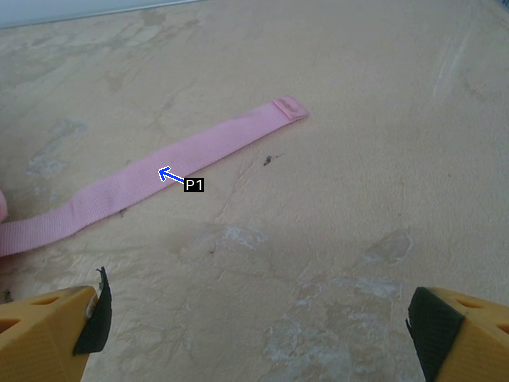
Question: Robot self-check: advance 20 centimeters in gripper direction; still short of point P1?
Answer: nope

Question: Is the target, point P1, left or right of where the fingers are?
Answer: left

